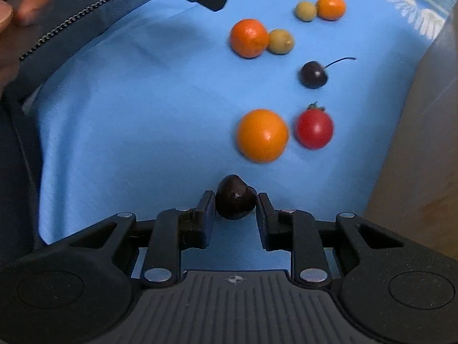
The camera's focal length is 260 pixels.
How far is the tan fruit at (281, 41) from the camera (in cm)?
27.0
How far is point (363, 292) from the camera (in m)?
0.048
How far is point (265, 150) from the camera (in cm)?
18.9
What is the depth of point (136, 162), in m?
0.195
